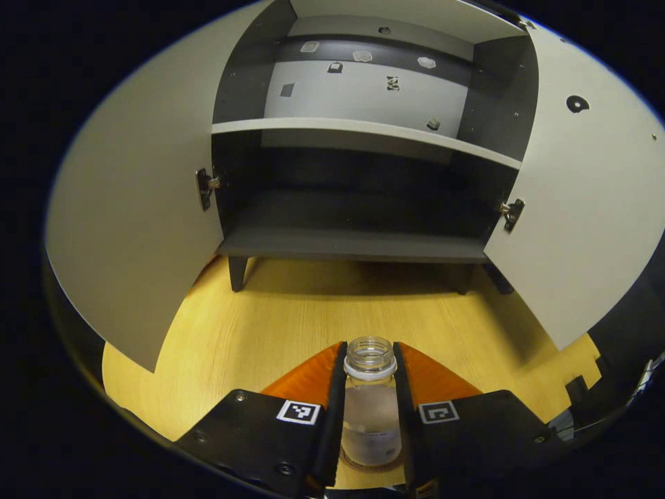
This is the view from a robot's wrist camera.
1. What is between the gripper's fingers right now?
A clear, open-topped bottle
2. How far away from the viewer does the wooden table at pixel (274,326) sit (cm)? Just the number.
33.6
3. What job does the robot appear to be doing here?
Probably putting something into a cabinet
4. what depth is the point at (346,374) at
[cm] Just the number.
10.7
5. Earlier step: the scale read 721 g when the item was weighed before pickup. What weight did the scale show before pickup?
721 g
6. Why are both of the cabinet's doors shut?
They aren't; both doors are open
